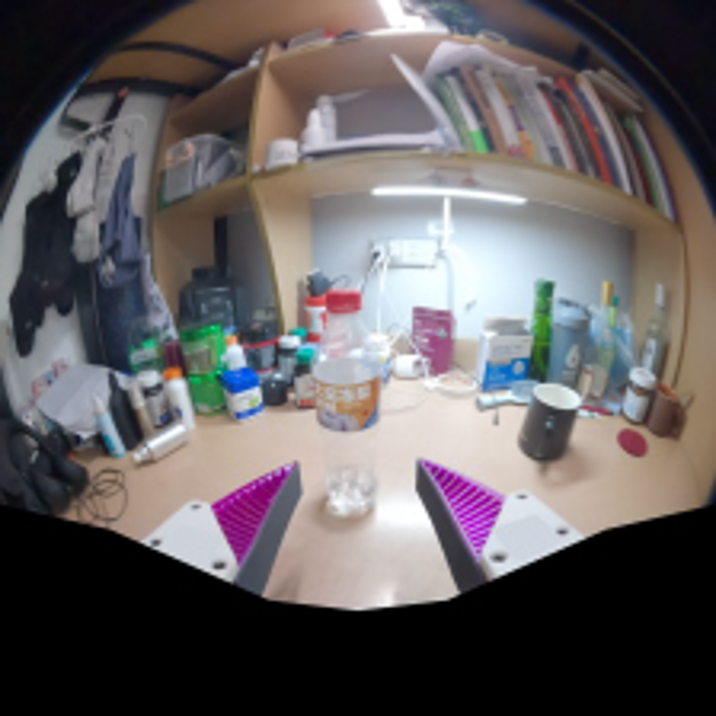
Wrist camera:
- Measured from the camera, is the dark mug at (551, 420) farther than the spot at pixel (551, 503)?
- Yes
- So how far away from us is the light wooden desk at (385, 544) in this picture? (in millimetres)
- 252 mm.
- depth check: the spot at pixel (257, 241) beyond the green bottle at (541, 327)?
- Yes
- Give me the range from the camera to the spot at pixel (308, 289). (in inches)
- Depth: 26.6 in.
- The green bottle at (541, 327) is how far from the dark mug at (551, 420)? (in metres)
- Estimated: 0.315 m.
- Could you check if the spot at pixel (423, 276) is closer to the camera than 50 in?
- Yes
